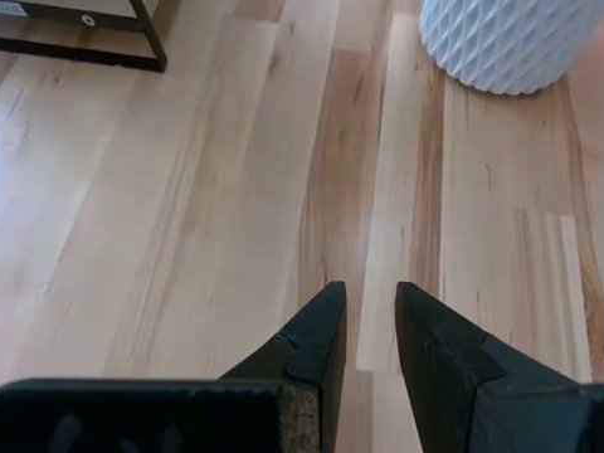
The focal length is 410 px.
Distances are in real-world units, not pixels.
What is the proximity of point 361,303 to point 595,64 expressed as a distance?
0.896 ft

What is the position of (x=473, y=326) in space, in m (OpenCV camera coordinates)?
(0.032, 0.019, 0.074)

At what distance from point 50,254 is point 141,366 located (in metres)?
0.088

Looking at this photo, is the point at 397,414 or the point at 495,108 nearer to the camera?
the point at 397,414

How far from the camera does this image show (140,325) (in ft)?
0.759

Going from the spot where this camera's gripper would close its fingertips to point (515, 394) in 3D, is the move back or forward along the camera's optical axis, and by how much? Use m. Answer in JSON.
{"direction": "back", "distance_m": 0.060}

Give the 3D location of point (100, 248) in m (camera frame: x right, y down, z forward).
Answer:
(-0.118, 0.013, 0.250)

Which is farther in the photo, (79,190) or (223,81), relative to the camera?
(223,81)

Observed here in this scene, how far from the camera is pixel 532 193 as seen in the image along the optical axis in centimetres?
25.8

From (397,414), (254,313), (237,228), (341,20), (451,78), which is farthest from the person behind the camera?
(341,20)

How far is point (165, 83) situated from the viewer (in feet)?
0.986

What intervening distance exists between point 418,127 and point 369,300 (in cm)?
12.9

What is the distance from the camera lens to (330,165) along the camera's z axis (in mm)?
270

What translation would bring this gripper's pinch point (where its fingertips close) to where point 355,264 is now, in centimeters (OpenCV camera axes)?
(1.2, 0.3, 13.4)

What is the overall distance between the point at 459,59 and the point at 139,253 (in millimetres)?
246

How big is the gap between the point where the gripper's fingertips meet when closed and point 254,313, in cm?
13.5

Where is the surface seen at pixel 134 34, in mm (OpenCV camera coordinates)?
(-123, -142, 312)

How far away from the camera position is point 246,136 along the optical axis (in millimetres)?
281

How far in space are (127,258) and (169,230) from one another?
2.8 cm

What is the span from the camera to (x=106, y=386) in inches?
1.43

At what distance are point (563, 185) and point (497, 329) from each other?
11.4cm

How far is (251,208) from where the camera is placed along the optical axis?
0.848ft

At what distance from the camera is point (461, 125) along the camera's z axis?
281 mm

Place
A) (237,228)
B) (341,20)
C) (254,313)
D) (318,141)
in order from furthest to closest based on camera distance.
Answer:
(341,20) > (318,141) > (237,228) > (254,313)

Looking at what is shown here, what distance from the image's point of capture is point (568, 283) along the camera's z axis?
23.3cm

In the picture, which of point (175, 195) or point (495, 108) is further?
point (495, 108)

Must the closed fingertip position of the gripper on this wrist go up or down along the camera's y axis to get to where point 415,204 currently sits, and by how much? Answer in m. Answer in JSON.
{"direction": "up", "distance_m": 0.034}
